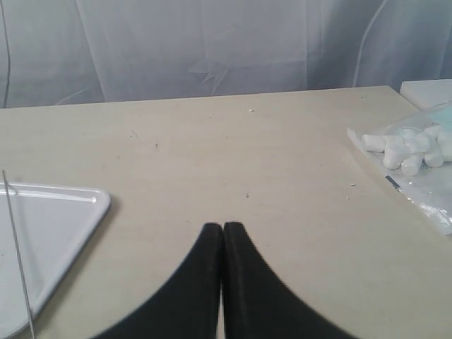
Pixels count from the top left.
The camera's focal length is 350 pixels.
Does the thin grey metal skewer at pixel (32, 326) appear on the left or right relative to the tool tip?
Left

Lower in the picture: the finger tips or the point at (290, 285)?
The point at (290, 285)

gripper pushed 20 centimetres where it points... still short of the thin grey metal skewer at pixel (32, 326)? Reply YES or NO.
NO

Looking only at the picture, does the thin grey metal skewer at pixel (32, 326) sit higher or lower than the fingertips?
Lower

